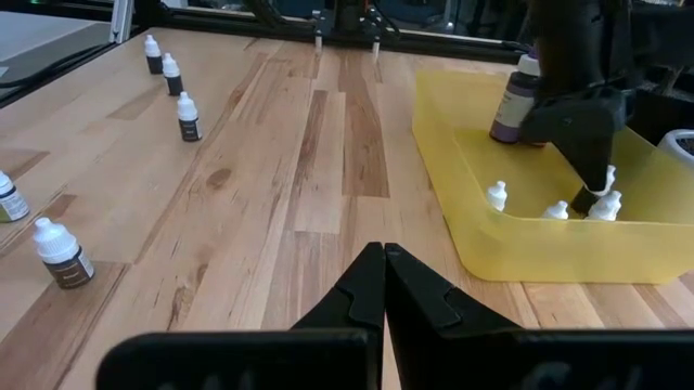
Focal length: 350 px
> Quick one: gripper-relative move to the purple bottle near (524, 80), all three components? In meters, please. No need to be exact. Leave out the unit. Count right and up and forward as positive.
+0.18, +0.04, +0.30
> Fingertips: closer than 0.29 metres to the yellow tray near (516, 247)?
yes
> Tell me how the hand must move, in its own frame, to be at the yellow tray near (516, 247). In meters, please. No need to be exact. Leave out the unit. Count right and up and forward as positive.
+0.10, -0.06, +0.11
